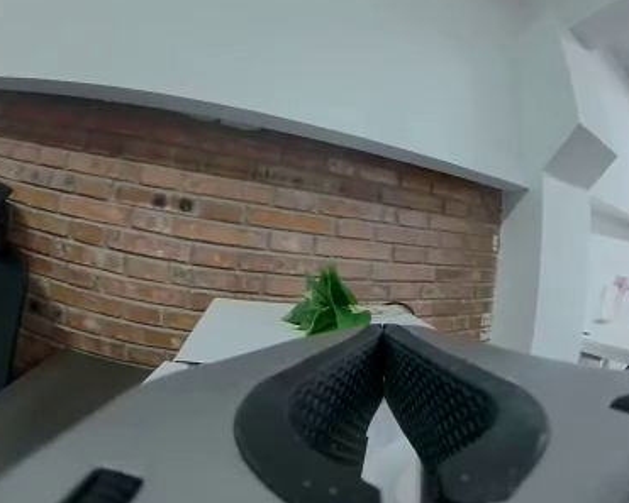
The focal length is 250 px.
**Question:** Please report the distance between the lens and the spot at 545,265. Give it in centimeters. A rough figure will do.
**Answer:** 64 cm

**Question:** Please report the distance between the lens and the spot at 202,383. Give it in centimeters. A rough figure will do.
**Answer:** 8 cm

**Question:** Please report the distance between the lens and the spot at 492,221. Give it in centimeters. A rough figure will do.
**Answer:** 81 cm

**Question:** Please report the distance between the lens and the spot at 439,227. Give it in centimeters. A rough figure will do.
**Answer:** 77 cm

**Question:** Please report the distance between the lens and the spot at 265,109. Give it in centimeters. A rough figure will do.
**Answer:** 53 cm

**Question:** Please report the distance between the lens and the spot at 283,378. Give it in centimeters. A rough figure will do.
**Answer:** 8 cm

